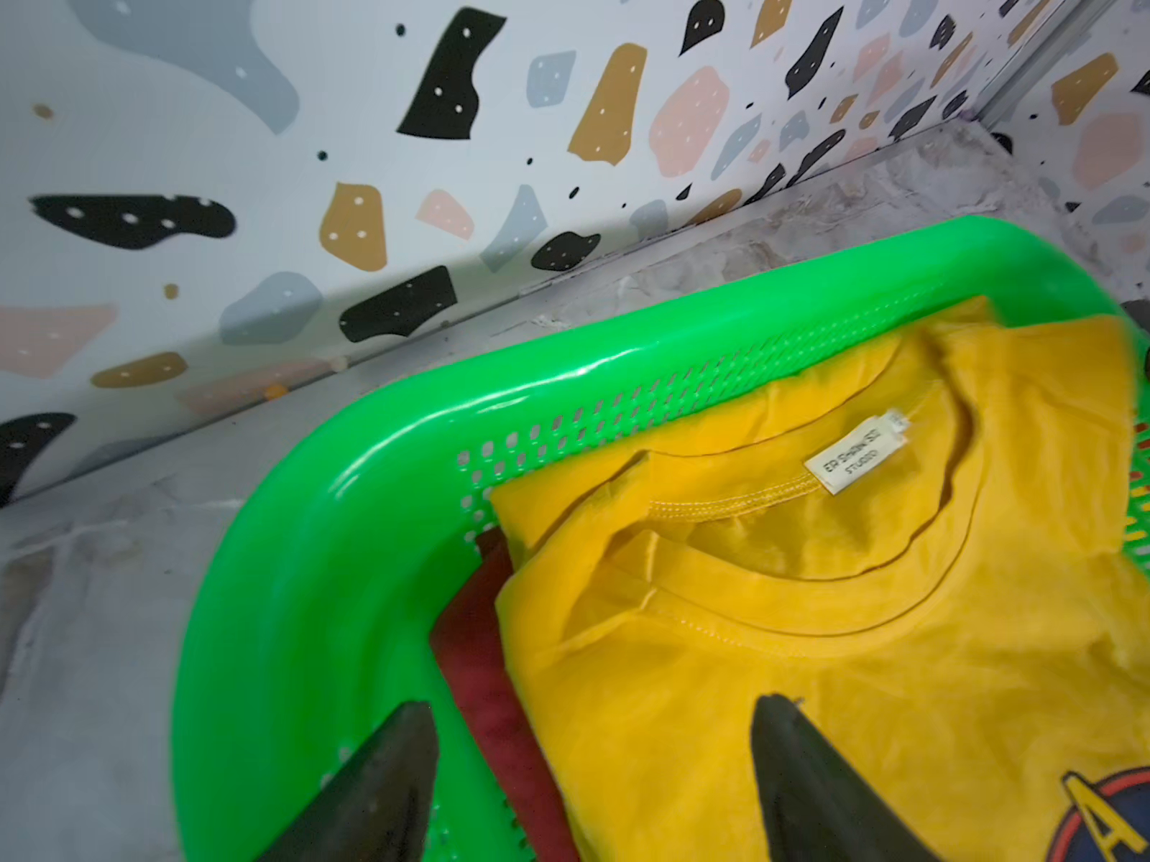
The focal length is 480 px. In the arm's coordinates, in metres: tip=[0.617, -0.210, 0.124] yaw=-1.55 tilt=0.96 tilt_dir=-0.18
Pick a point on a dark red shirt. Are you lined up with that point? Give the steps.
Dark red shirt: at (482, 672)
Spot straight below the gripper: (550, 712)
Offset right in the image ≈ -0.019 m
Offset up in the image ≈ 0.010 m
Image right, in the arm's axes = (cos(yaw), sin(yaw)) = (cos(-1.55), sin(-1.55)) = (0.021, -1.000)
Image up, in the arm's axes = (-sin(yaw), cos(yaw)) = (1.000, 0.021)
Move = offset right × image right + offset up × image up = -0.019 × (0.021, -1.000) + 0.010 × (1.000, 0.021) = (0.010, 0.019) m
Goal = tip + move = (0.617, -0.210) + (0.010, 0.019) = (0.627, -0.191) m
Length of the move = √(0.010² + 0.019²) = 0.021 m
Lined up (within 0.02 m)? 0.021 ≥ 0.02, so no
